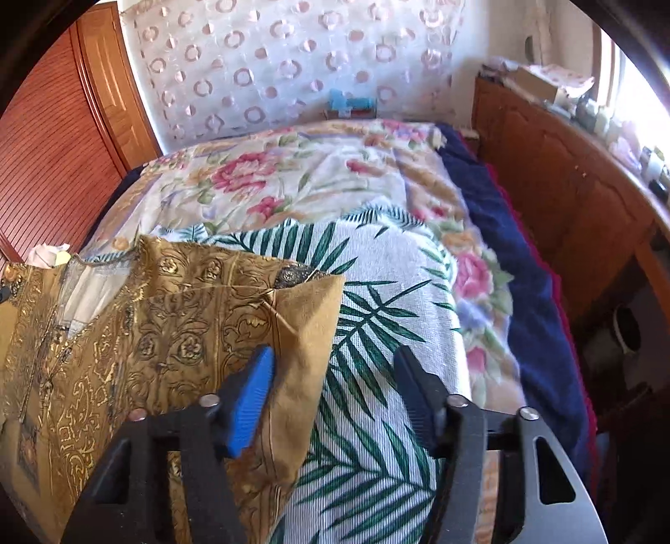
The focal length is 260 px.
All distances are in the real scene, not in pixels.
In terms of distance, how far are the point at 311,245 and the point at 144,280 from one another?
0.501 ft

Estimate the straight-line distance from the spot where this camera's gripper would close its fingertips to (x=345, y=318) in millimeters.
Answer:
33

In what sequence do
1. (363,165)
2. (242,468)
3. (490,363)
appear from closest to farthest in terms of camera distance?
(242,468), (490,363), (363,165)

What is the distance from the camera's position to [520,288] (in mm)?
417

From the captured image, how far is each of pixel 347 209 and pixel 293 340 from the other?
0.53 meters

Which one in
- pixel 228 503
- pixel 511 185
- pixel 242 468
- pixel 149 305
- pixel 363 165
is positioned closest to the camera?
pixel 228 503

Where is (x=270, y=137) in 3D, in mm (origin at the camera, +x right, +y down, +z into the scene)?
(-261, -619, 937)

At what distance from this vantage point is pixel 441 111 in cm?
134.8

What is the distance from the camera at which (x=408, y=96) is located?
4.249 ft

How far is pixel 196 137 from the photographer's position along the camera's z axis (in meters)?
1.52

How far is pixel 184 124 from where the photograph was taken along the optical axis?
1428 mm

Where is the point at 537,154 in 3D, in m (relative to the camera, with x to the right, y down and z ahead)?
(0.967, -0.637, 0.859)

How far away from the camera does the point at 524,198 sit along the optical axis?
1.05m

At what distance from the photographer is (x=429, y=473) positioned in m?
0.10

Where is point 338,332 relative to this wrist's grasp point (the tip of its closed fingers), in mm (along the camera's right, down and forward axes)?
(1, -11, 22)

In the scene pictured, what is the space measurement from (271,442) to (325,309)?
0.08 metres

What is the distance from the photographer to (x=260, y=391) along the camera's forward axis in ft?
0.32

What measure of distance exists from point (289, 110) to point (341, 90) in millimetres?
359

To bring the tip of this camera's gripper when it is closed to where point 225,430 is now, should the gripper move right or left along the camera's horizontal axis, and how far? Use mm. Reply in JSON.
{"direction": "left", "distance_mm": 33}

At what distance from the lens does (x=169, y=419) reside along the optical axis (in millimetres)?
66

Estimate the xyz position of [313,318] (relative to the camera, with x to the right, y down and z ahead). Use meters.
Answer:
(-0.011, 0.016, 0.144)

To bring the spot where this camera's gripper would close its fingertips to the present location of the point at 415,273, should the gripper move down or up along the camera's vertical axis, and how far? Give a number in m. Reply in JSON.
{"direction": "up", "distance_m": 0.046}

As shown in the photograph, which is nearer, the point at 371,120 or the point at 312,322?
the point at 312,322

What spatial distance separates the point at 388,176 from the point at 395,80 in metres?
1.12

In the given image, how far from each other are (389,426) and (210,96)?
1.99 meters

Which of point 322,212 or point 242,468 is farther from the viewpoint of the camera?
point 322,212

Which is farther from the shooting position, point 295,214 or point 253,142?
point 253,142
